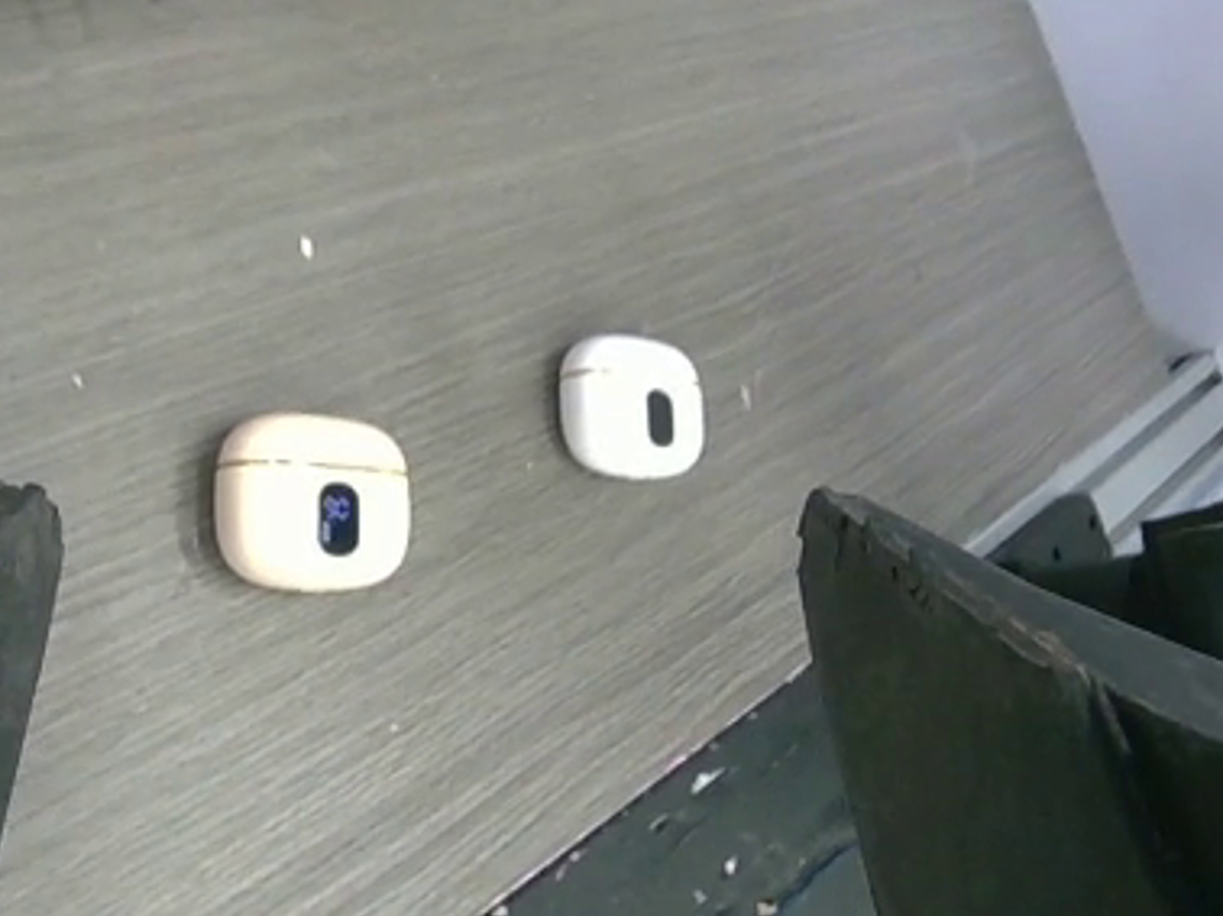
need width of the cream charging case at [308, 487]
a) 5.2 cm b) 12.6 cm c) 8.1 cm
a)

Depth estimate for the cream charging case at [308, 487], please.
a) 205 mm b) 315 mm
b)

